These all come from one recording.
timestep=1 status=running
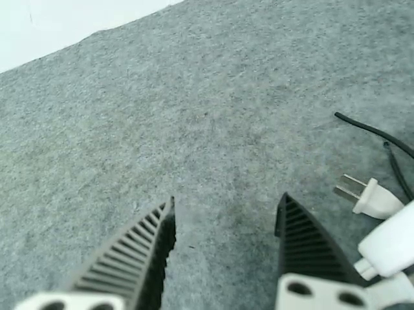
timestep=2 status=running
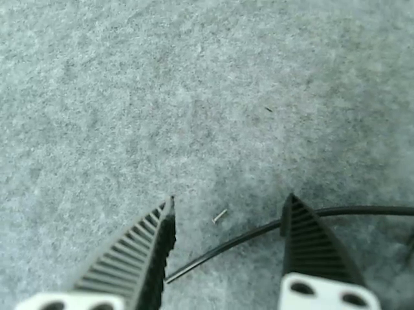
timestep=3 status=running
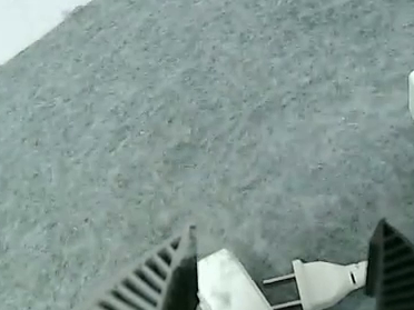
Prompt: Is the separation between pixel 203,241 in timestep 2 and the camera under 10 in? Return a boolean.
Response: True

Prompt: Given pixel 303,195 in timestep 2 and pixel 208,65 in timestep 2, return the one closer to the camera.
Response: Pixel 303,195 in timestep 2.

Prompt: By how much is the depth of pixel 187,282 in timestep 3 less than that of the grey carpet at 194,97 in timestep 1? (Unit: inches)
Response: 5.2 in.

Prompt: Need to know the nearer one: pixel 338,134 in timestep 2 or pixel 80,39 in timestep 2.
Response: Pixel 338,134 in timestep 2.

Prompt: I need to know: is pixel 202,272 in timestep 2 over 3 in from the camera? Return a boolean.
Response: True

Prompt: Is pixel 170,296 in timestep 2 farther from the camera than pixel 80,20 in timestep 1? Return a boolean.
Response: False

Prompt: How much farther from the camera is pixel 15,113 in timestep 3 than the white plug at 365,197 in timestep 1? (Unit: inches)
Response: 9.4 in.

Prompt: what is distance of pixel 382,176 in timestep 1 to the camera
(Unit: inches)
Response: 6.9 in.

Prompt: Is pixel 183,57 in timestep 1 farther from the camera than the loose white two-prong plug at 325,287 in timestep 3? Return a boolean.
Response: True

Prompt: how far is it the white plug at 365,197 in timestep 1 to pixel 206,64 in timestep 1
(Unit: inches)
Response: 6.6 in.

